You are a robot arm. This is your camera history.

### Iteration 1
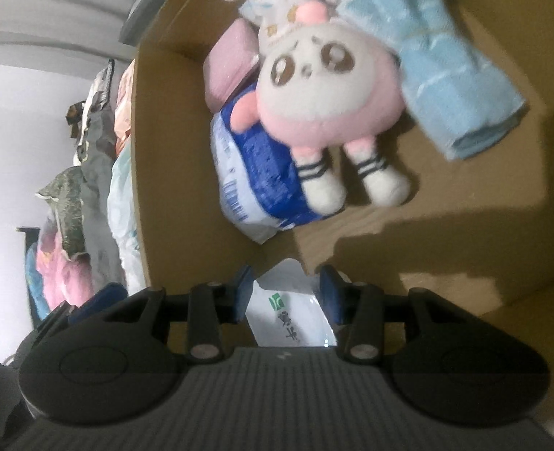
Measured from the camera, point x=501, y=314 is 11.7 centimetres away.
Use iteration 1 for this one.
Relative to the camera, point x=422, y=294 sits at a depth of 8.1 centimetres.
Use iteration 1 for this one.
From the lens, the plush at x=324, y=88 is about 13.5 centimetres away.

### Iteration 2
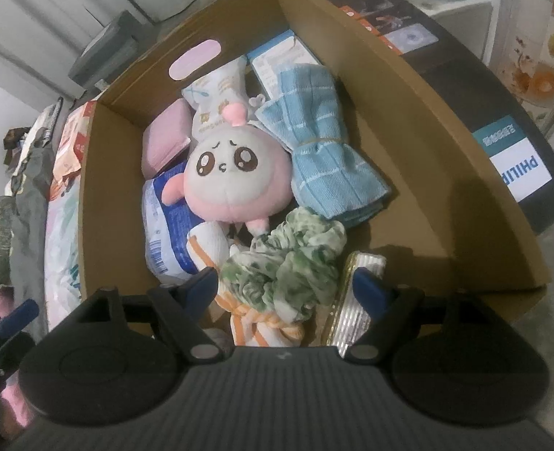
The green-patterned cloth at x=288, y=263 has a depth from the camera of 18.0 centimetres.
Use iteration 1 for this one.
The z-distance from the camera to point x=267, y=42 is 21.4 centimetres.
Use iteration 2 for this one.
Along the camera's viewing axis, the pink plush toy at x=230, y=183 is 20.7 centimetres out.
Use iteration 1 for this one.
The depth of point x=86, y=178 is 57.1 centimetres.
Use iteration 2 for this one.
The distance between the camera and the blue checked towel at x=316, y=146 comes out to 20.7 centimetres.
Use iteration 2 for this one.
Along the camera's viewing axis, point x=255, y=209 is 22.2 centimetres out.
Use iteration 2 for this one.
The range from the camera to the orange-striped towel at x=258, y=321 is 19.8 centimetres.
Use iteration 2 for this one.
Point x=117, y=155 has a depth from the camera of 29.9 centimetres.
